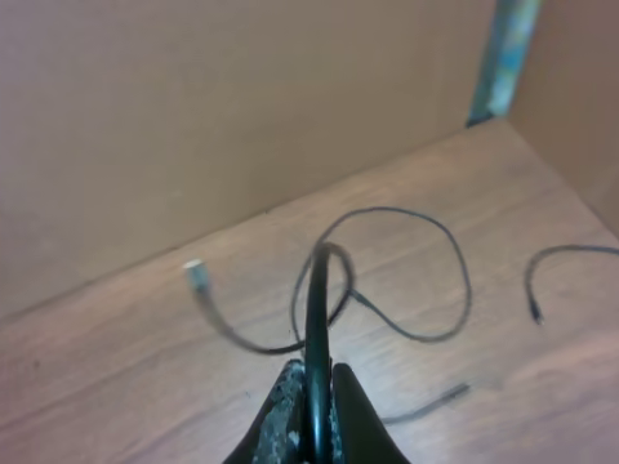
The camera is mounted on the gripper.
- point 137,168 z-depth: 54 centimetres
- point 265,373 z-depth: 55 centimetres
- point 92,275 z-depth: 66 centimetres
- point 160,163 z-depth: 55 centimetres
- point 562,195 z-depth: 61 centimetres
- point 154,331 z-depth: 61 centimetres
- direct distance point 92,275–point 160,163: 24 centimetres
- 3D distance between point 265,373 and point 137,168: 31 centimetres
